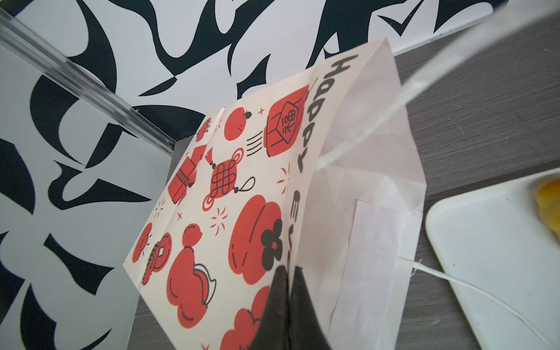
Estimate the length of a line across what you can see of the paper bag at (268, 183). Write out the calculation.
Actual size ≈ 22.3 cm
Endpoints: (157, 319), (386, 41)
Size in the image = √((386 - 157)² + (319 - 41)²) = 360 px
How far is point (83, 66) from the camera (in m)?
0.37
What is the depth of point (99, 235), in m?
0.36
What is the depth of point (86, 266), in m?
0.34
